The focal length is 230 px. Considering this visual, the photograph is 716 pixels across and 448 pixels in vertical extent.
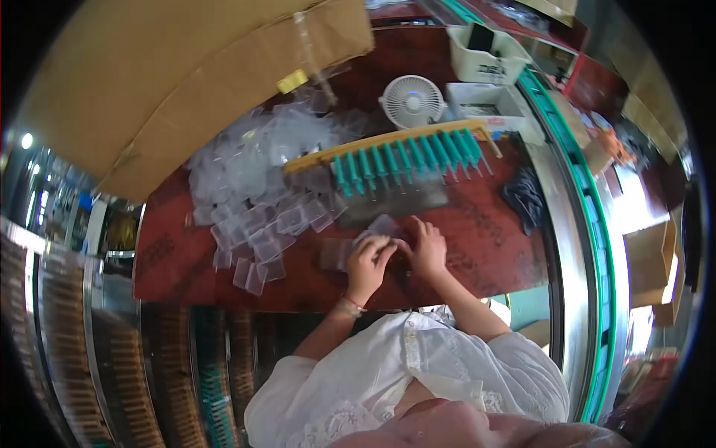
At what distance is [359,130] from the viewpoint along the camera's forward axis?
0.668 m

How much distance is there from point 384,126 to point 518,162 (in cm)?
44.8

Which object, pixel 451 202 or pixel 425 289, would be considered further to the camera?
pixel 451 202

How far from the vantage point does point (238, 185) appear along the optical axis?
0.557 meters

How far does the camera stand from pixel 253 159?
1.732ft

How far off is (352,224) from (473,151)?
1.117 feet

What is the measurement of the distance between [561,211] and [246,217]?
0.927m

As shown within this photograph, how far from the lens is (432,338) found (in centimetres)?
28.9

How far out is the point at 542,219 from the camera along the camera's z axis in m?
0.466

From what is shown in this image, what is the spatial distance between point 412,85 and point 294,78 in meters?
0.313

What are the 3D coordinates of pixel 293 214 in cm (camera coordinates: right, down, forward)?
(-15.2, -5.0, 60.8)

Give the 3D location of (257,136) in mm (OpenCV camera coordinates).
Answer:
(-234, -244, 514)

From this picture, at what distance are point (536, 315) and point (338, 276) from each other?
151.8 cm

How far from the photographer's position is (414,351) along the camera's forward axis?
0.882ft

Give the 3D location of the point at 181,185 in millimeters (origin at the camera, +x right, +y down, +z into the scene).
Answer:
(-480, -137, 521)

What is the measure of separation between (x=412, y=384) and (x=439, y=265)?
0.280 meters

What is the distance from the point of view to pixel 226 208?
60.7 centimetres

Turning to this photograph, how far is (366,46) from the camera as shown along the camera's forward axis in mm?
329

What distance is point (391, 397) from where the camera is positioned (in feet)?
0.661
